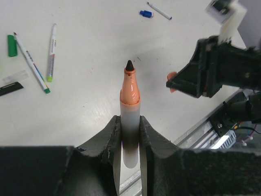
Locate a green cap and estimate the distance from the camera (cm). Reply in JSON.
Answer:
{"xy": [12, 45], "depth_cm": 29.9}

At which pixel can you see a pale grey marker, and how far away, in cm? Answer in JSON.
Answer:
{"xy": [130, 102], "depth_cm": 10.4}

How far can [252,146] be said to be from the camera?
537 millimetres

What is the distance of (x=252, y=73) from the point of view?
0.23 metres

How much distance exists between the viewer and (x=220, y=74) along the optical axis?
25.4 cm

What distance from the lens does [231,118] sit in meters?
0.50

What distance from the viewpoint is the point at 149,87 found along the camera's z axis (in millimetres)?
413

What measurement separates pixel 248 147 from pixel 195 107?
0.816ft

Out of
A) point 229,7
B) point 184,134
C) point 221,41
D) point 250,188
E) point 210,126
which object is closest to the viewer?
point 250,188

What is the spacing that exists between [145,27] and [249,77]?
0.30m

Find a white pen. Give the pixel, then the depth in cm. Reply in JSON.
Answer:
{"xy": [159, 10], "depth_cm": 47.2}

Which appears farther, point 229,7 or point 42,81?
point 42,81

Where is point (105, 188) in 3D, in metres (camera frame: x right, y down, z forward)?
(-0.011, 0.039, 0.069)

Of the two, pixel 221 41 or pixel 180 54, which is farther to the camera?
pixel 180 54

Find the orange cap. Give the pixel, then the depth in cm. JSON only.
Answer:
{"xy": [173, 75], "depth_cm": 35.1}

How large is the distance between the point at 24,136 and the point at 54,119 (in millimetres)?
58

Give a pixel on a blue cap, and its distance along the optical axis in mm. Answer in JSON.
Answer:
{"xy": [145, 14], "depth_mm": 443}

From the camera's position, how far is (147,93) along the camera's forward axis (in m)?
0.41

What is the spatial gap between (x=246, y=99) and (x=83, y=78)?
56.9 centimetres

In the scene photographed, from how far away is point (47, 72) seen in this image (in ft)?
1.05

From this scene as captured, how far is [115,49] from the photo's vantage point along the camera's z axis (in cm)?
39.4

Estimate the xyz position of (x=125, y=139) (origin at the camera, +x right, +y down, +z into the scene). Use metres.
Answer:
(-0.004, 0.032, 0.127)
